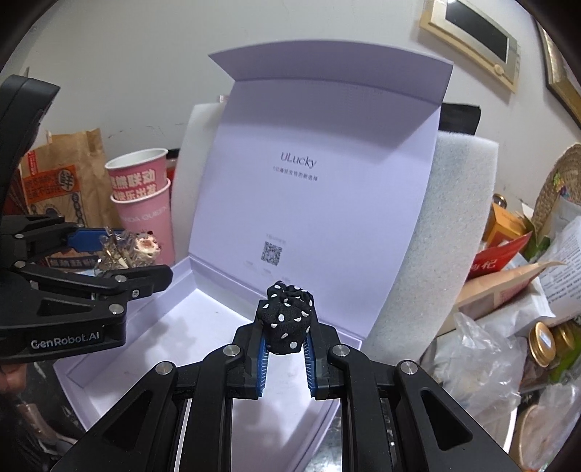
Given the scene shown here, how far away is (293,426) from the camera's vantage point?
0.524 ft

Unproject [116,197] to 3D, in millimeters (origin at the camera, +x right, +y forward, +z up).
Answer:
(-212, 215, 63)

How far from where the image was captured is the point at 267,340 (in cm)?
9.6

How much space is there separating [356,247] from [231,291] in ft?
0.48

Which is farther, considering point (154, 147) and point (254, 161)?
point (154, 147)

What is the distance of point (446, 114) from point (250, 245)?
0.23 metres

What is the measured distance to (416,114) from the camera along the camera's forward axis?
0.14 m

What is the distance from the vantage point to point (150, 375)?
54mm

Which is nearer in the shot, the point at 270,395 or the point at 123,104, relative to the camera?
the point at 270,395

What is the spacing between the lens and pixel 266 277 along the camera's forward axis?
0.717ft

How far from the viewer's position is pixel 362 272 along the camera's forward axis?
0.587 feet

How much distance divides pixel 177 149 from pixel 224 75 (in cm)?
18.9

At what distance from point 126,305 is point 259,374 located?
69mm

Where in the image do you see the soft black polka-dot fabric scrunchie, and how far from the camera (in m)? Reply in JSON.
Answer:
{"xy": [287, 319], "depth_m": 0.098}

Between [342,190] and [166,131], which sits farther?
[166,131]

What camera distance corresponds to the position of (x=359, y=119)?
0.16 meters

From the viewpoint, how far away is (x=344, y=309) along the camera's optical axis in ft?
0.62

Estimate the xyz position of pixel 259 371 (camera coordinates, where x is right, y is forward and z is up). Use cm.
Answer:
(-0.9, 6.9, -4.3)
